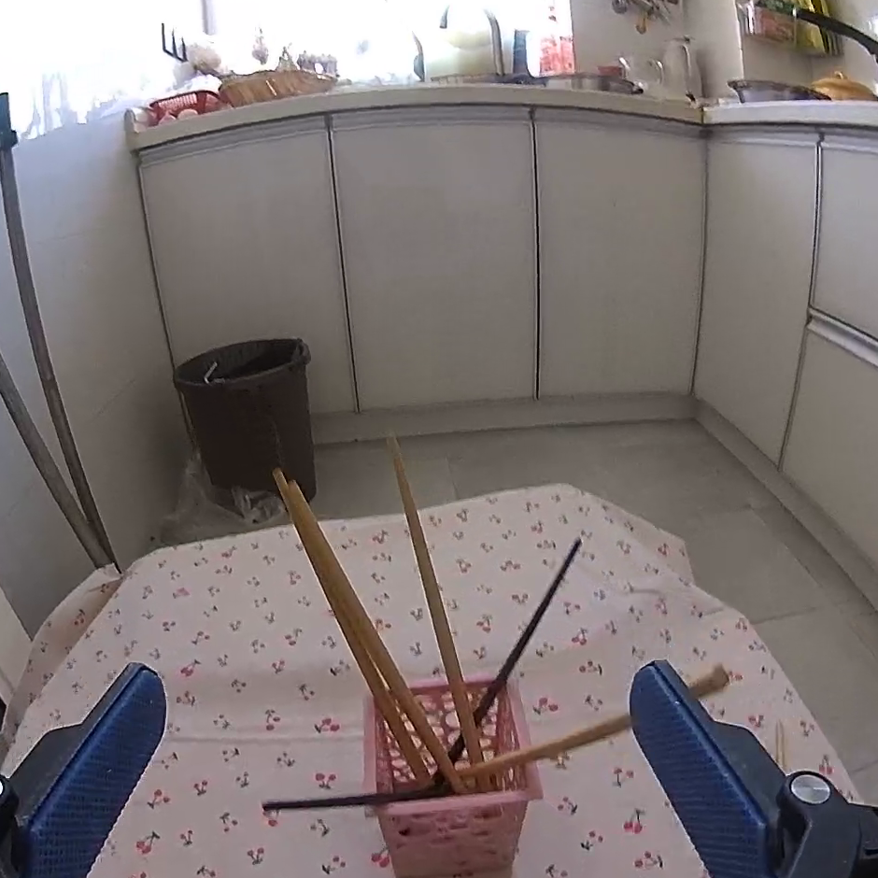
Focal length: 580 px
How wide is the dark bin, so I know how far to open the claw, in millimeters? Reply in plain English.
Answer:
The dark bin is roughly 216 millimeters across.
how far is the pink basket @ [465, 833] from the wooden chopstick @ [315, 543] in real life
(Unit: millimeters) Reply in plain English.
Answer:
The wooden chopstick @ [315, 543] and the pink basket @ [465, 833] are 156 millimeters apart.
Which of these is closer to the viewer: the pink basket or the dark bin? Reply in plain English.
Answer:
In the comparison between the pink basket and the dark bin, the closer to the camera is the pink basket.
